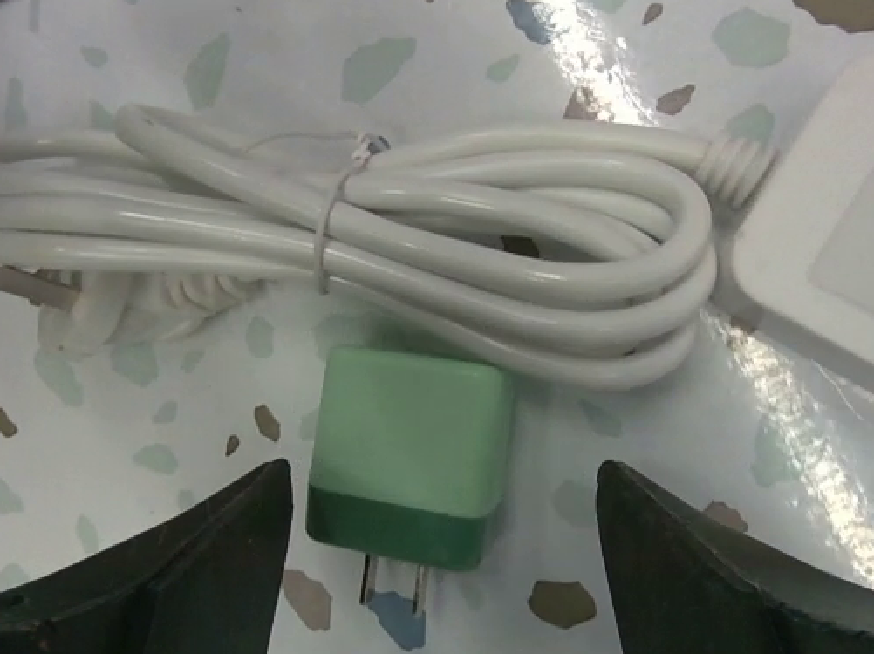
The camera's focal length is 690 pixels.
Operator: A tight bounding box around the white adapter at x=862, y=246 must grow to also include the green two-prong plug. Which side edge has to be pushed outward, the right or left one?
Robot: left
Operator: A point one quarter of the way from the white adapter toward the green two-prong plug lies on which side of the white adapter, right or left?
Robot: left
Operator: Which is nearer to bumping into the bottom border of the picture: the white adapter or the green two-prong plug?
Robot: the green two-prong plug
